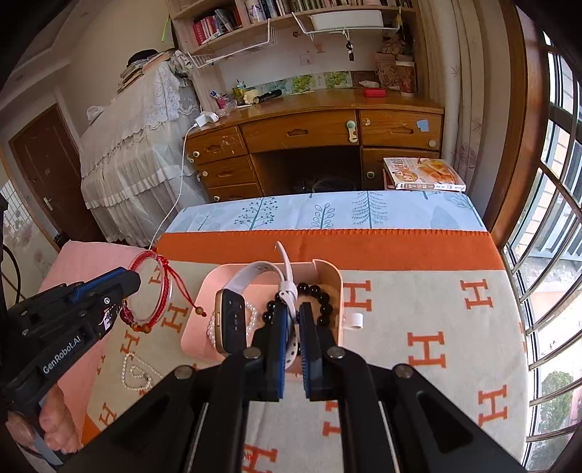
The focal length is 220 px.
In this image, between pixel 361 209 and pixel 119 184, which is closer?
pixel 361 209

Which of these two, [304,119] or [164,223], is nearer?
[304,119]

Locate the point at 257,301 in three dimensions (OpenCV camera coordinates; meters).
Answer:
(-0.045, 0.066, 0.288)

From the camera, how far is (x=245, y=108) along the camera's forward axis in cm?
100.4

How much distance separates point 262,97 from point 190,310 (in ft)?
3.909

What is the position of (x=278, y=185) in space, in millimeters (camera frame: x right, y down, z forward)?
(-73, -365, 1206)

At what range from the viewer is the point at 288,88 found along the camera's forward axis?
42.70 inches

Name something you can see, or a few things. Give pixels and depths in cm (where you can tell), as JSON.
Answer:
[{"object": "pink tray", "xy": [337, 277], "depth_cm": 24.0}, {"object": "rubbery white-strapped watch", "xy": [233, 320]}]

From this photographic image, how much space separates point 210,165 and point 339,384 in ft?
3.802

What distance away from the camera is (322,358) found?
79 mm

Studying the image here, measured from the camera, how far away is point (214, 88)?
1.023 m

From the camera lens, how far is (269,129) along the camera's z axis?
82.5 cm

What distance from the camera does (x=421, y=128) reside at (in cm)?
63.4

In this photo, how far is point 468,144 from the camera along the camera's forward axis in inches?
22.29

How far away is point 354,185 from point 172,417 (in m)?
1.208

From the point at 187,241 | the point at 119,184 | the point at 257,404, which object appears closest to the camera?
the point at 257,404

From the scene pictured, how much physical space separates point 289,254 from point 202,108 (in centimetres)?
119.9

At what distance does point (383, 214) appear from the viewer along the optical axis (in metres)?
0.346
